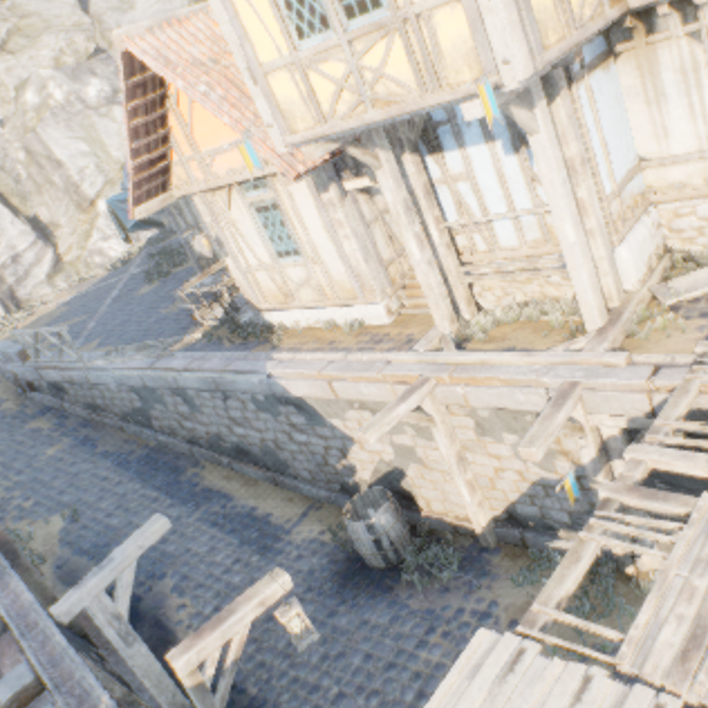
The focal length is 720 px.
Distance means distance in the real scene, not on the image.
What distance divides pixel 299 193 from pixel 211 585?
25.1 feet

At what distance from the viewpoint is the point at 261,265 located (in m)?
15.4

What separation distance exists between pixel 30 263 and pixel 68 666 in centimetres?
3907

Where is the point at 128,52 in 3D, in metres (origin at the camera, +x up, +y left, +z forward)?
(5.15, 3.76, 12.53)

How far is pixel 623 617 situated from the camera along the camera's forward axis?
989 cm

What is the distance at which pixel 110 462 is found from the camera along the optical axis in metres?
18.7

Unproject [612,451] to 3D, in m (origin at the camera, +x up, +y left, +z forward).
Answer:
(-1.31, -3.52, 9.40)

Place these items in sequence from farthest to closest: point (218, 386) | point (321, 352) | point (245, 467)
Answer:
point (245, 467), point (218, 386), point (321, 352)

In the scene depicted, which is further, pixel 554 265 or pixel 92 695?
pixel 554 265

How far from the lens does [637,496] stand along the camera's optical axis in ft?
22.6

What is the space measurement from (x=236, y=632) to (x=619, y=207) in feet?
25.3

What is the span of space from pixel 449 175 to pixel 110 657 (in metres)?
10.1

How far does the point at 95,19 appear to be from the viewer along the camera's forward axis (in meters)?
43.8

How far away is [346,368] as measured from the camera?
12475 mm

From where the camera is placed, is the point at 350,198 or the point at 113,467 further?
the point at 113,467

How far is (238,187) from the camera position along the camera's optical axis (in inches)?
566

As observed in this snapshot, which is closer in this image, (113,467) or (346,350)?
(346,350)

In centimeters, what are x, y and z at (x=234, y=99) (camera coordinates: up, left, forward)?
(430, 196, 1222)

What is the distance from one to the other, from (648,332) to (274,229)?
7.82 m

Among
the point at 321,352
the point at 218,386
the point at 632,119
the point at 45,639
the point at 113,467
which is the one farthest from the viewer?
the point at 113,467

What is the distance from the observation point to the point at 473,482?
11723 mm

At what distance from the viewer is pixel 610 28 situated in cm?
997

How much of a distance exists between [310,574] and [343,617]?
1.43 meters
